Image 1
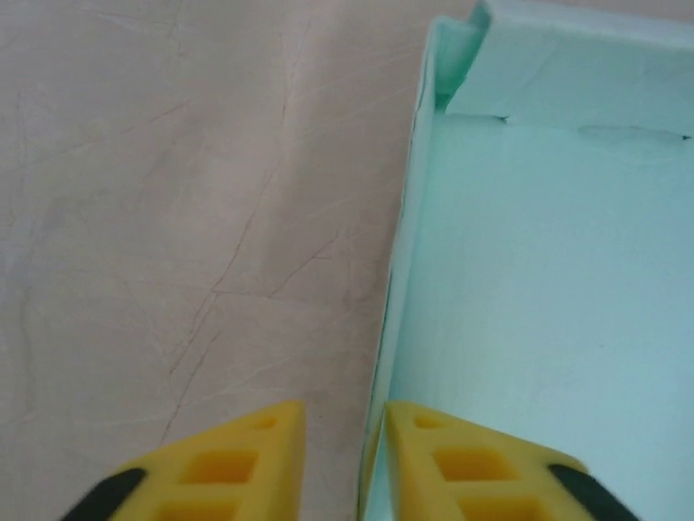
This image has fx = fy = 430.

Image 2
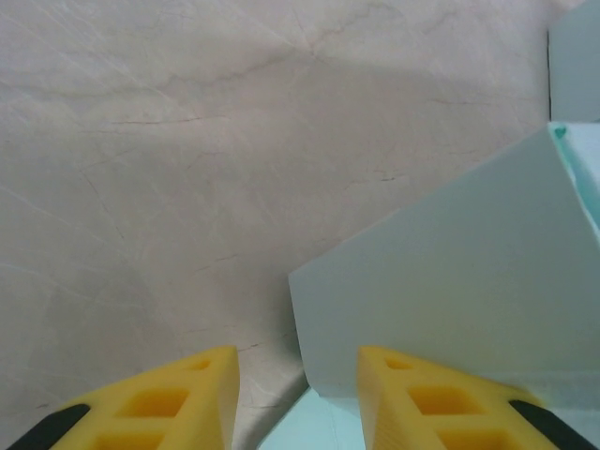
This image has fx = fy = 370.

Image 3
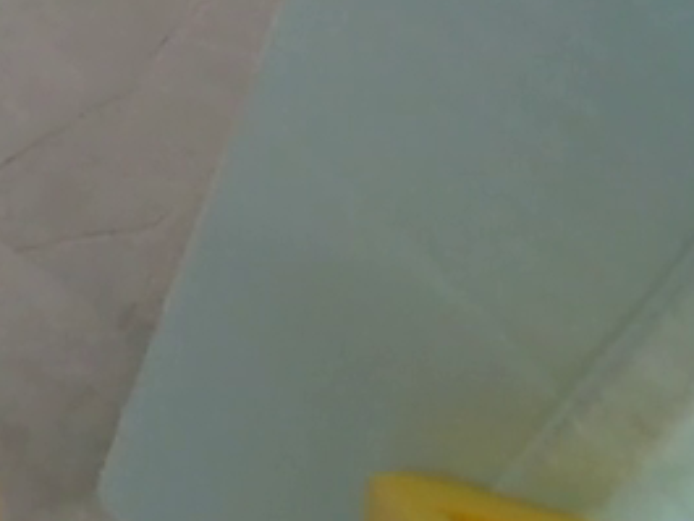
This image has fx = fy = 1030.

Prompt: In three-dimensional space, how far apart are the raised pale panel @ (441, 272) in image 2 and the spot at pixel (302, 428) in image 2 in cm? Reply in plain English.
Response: The distance of the raised pale panel @ (441, 272) in image 2 from the spot at pixel (302, 428) in image 2 is about 9.5 cm.

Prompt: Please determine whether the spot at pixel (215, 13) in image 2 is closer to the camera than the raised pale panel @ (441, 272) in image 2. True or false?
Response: False

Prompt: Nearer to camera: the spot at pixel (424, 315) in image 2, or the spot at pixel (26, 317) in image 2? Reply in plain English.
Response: In the depth comparison of the spot at pixel (424, 315) in image 2 and the spot at pixel (26, 317) in image 2, the closer one is the spot at pixel (424, 315) in image 2.

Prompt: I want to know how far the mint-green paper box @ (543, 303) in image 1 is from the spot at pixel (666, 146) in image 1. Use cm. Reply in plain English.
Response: A straight line from the mint-green paper box @ (543, 303) in image 1 to the spot at pixel (666, 146) in image 1 would be 4.9 cm long.

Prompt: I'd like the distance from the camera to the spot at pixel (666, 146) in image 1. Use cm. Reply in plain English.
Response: The z-distance from the camera to the spot at pixel (666, 146) in image 1 is 10.6 cm.

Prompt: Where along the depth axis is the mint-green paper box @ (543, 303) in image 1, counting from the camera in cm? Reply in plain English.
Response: The mint-green paper box @ (543, 303) in image 1 lies at roughly 11.0 cm from the camera.

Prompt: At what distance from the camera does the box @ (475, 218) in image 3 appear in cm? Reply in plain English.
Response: By my estimate, the box @ (475, 218) in image 3 is 8.5 cm from the camera.

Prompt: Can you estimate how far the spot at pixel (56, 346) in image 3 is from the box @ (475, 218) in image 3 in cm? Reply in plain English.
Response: The segment joining the box @ (475, 218) in image 3 and the spot at pixel (56, 346) in image 3 has a length of 11.1 cm.

